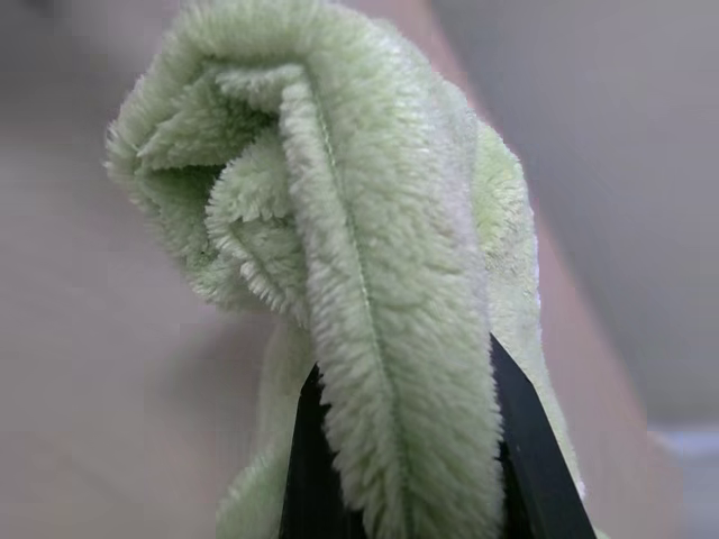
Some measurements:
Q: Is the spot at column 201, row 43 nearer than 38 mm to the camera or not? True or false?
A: False
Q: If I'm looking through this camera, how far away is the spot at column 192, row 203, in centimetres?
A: 7.7
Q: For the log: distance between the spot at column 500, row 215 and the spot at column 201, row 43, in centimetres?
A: 7.8
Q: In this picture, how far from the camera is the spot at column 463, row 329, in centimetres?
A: 5.8
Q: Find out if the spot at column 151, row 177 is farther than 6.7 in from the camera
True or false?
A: False
